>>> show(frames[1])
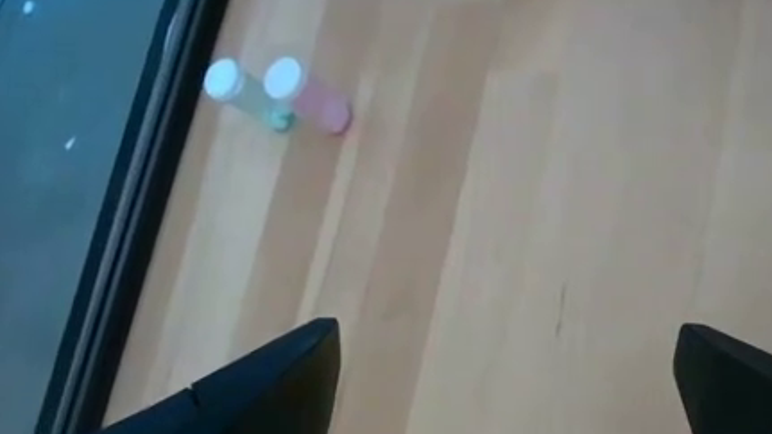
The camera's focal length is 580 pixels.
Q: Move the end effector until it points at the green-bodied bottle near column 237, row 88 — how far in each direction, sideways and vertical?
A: Needs 15.0 cm to the left and 2.7 cm up to point at the green-bodied bottle near column 237, row 88.
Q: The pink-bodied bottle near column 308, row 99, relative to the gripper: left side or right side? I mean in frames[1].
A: The answer is left.
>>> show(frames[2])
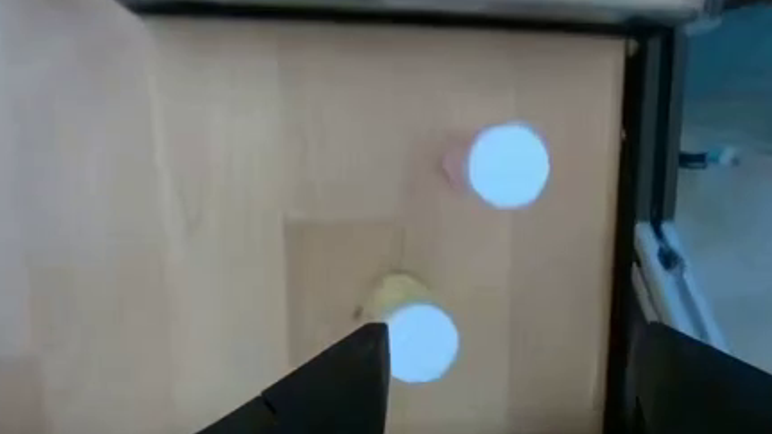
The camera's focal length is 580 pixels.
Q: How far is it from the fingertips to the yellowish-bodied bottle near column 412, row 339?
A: Roughly 8.1 cm.
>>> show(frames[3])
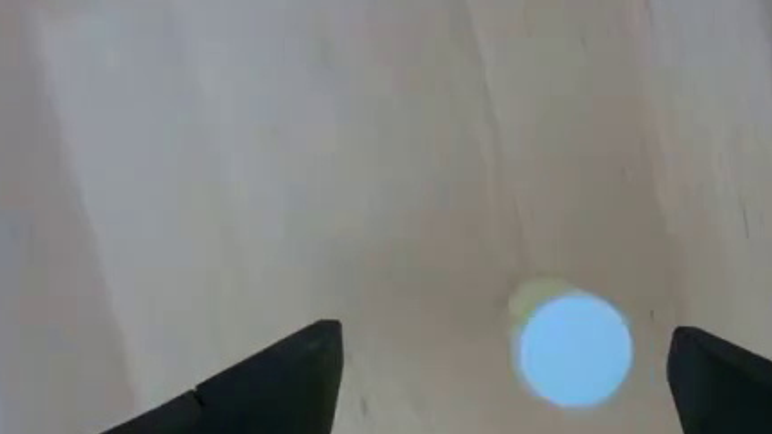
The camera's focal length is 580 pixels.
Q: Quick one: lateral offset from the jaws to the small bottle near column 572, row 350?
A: It comes to 1.7 cm to the right.
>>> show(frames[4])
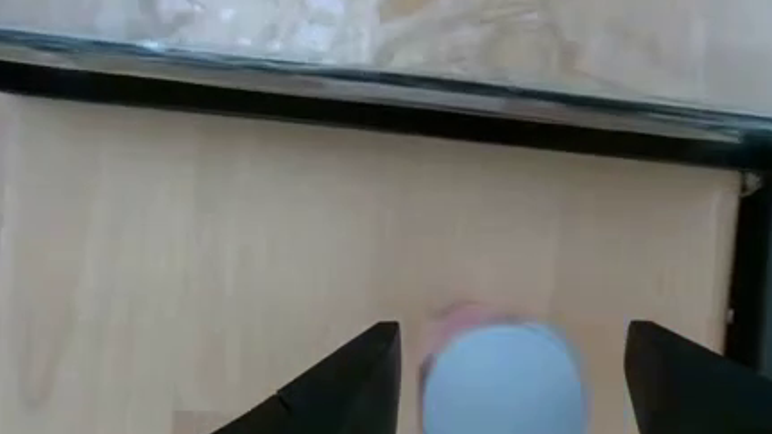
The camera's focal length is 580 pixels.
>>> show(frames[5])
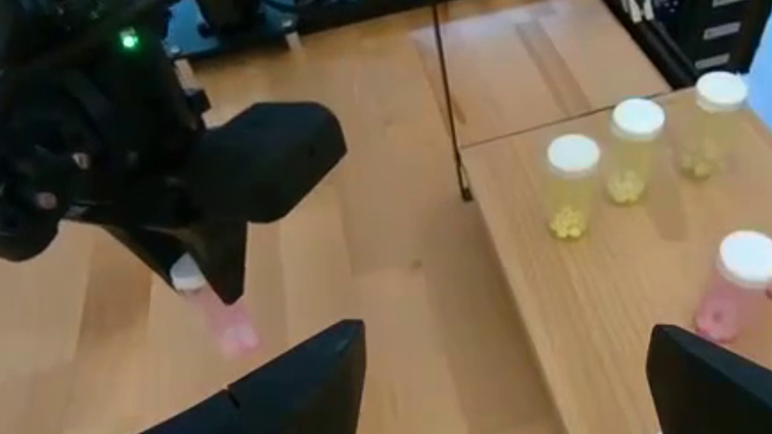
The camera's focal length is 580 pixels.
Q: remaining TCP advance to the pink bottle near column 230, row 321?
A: Around 20.5 cm forward.
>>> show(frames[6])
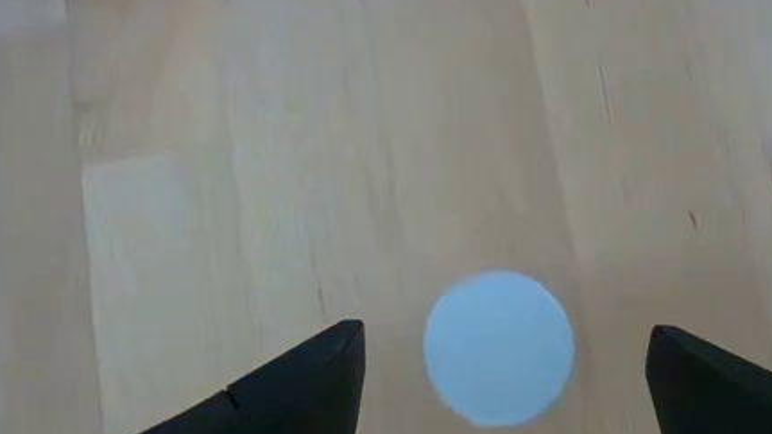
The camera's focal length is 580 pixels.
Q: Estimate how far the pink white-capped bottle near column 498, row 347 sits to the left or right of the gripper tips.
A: About 0.3 cm to the left, I think.
